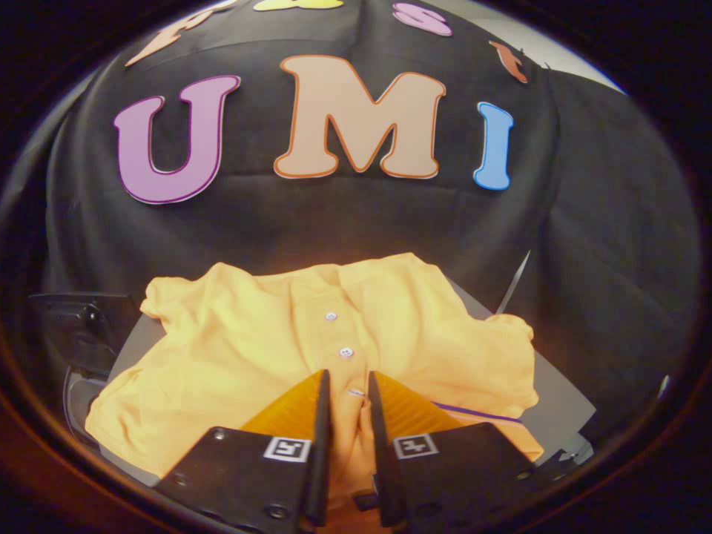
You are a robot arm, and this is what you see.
How much further from the lens than the yellow button-up shirt seen at (259, 349) is point (561, 262)? Round it.
The gap is 50cm.
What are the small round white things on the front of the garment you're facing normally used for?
Fastening the garment closed
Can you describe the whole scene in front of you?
A yellow-orange garment with a few buttons is laid out on a grey surface, with my gripper's two fingers reaching towards it. Behind it hangs or drapes a black cloth decorated with big colourful letters, including a U, an M and an I. The view is rounded and dark at the edges, as if through a very wide lens.
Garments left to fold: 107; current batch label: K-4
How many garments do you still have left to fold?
107 garments
What is the distance between point (157, 307) and the yellow button-up shirt seen at (259, 349), measured point to point? Round it.
Estimated: 12cm.
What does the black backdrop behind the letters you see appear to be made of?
It looks like it's made of fabric.
